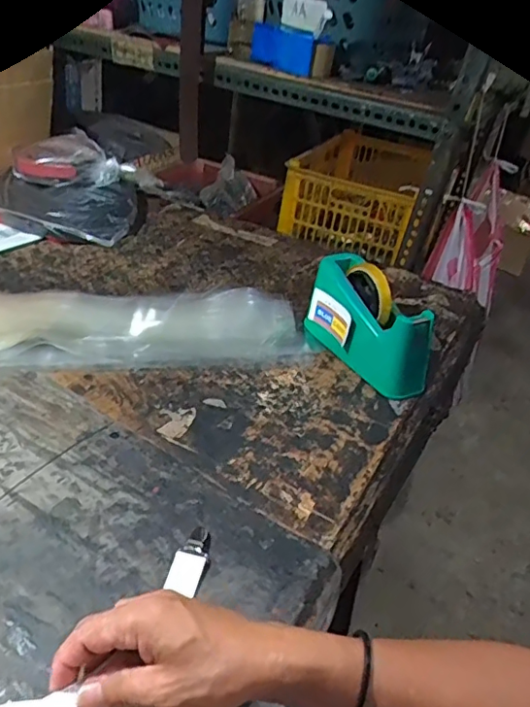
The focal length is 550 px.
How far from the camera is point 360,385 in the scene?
683 mm

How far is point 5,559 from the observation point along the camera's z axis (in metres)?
0.462

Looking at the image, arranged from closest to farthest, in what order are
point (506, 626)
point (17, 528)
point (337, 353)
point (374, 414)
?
point (17, 528) < point (374, 414) < point (337, 353) < point (506, 626)

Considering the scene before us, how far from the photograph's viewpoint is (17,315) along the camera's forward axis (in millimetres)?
736

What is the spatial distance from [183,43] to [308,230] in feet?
1.310

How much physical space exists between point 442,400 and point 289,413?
22.5cm

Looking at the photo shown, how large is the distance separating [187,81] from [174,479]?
0.701 meters

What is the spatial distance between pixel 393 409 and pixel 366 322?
111mm

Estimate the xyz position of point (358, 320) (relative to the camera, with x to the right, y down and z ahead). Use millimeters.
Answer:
(118, -41, 693)

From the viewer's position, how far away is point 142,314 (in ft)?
2.493

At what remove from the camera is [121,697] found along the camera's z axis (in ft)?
1.066

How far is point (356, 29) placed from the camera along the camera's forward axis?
88.0 centimetres

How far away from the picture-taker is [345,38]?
2.888 feet

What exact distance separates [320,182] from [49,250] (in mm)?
499

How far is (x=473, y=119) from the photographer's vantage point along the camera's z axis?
74.1cm

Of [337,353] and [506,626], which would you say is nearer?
[337,353]

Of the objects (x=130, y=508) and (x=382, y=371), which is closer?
(x=130, y=508)

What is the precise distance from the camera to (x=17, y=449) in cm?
56.0

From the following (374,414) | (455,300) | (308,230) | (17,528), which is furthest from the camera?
(308,230)

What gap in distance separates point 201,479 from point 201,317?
0.945ft

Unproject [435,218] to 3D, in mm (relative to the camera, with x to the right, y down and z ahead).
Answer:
(271, -214, 877)

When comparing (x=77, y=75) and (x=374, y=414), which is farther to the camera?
(x=77, y=75)

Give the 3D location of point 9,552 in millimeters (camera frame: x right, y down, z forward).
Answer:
(-217, 168, 468)
